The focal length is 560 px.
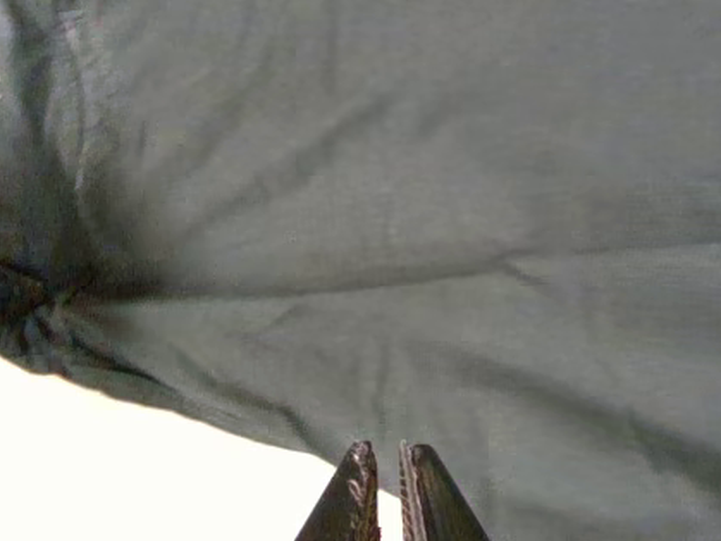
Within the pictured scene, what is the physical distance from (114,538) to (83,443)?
54mm

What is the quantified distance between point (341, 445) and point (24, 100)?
265mm

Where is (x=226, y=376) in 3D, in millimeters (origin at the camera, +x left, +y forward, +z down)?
(63, 271, 50)

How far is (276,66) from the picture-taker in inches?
10.05

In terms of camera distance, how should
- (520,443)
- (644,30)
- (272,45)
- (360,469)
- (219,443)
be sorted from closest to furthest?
1. (360,469)
2. (644,30)
3. (520,443)
4. (272,45)
5. (219,443)

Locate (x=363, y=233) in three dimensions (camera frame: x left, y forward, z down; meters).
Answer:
(-0.002, 0.238, -0.016)

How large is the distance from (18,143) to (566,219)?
1.001ft

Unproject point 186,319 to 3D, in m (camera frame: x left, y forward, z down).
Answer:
(0.085, 0.281, 0.024)

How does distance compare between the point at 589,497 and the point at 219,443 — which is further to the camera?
the point at 219,443

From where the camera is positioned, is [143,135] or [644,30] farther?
[143,135]

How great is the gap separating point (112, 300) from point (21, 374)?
9.2cm

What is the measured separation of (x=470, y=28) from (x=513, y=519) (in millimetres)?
191

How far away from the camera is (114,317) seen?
30.1cm

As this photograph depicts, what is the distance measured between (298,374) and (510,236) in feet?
0.371

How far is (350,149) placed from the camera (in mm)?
239

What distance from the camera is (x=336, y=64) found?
24.1cm

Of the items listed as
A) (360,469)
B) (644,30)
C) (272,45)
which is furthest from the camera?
(272,45)

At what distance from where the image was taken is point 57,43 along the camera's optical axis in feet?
1.056

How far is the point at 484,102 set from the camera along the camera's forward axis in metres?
0.212

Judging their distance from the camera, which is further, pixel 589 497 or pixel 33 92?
pixel 33 92

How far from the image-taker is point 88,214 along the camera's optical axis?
313mm

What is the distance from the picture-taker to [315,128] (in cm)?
24.7

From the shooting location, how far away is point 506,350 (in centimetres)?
21.1
